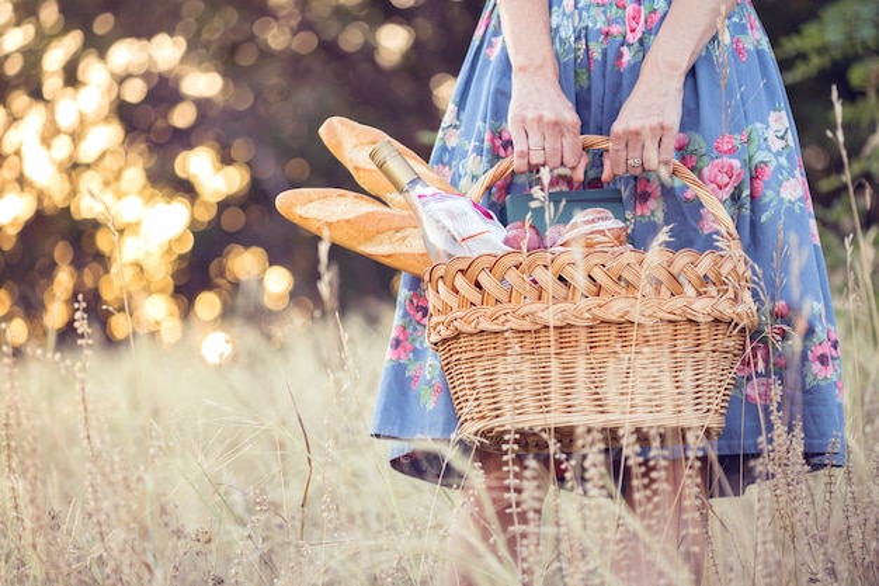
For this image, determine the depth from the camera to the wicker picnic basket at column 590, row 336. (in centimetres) About 192.5 cm
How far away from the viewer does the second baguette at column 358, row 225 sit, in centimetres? About 207.5 cm
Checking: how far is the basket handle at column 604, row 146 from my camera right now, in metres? About 2.098 m
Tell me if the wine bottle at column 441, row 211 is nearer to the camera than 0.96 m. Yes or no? No
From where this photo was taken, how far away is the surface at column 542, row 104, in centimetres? About 208.7 cm
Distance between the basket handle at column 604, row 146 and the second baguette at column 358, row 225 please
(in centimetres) About 32.9 cm
